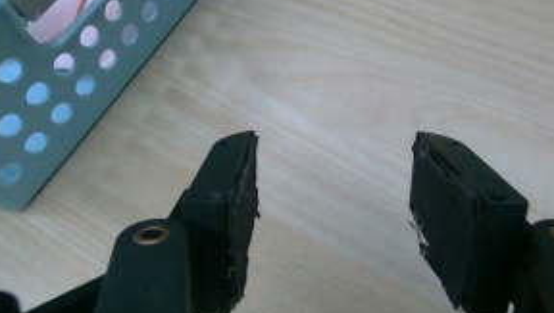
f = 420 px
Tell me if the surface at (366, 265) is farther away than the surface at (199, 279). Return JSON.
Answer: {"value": true}
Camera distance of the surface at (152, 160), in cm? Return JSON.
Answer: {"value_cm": 18.7}
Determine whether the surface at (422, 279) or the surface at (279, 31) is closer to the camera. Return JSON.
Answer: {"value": "surface at (422, 279)"}
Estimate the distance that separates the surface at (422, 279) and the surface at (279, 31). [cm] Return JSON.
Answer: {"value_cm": 13.1}
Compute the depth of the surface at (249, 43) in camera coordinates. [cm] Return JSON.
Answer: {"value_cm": 20.6}
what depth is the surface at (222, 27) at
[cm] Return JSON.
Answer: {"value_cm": 21.2}
